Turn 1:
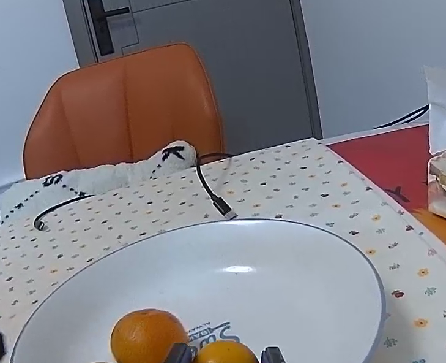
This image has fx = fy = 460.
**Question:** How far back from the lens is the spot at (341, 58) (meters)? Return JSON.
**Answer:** {"value_m": 1.525}

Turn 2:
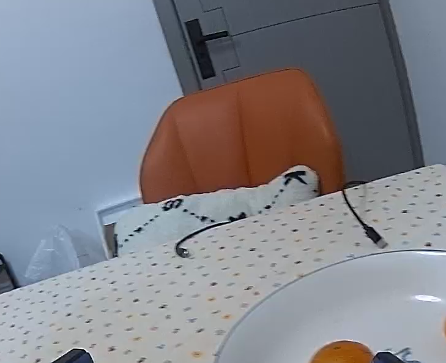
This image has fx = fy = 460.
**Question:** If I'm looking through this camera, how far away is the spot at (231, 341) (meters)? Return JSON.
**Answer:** {"value_m": 0.289}

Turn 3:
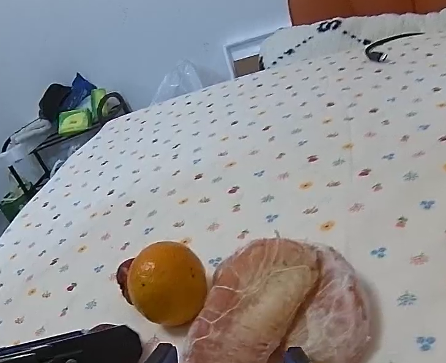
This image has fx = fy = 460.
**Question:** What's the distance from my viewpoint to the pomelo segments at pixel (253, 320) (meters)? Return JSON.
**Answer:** {"value_m": 0.172}

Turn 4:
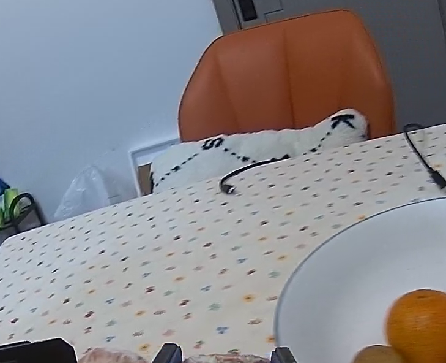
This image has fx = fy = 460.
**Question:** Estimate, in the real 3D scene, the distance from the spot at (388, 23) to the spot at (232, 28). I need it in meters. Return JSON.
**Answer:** {"value_m": 0.596}

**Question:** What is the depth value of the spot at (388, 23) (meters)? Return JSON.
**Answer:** {"value_m": 1.613}

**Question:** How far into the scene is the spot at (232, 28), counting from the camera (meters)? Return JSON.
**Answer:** {"value_m": 1.664}

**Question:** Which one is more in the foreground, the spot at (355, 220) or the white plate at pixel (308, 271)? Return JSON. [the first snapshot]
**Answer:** {"value": "white plate at pixel (308, 271)"}

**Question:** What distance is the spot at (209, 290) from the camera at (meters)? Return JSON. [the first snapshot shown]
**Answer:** {"value_m": 0.301}

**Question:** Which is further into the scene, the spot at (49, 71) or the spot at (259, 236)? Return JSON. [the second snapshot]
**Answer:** {"value": "spot at (49, 71)"}

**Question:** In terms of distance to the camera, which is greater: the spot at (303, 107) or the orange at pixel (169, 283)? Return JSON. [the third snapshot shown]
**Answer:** {"value": "spot at (303, 107)"}

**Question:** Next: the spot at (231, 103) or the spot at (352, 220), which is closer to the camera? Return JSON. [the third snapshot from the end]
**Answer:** {"value": "spot at (352, 220)"}

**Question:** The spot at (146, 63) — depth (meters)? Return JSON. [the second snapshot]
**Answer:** {"value_m": 1.745}

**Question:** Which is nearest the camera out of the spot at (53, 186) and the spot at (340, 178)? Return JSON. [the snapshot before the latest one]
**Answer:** {"value": "spot at (340, 178)"}

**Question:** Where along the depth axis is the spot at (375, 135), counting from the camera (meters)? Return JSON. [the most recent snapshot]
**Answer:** {"value_m": 0.808}

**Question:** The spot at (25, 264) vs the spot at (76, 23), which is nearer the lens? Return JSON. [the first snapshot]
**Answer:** {"value": "spot at (25, 264)"}

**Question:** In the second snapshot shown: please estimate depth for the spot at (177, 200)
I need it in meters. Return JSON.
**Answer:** {"value_m": 0.994}

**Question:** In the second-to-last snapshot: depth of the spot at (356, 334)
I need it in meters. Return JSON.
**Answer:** {"value_m": 0.157}

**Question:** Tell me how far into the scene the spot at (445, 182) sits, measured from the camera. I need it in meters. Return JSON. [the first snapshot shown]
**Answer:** {"value_m": 0.335}

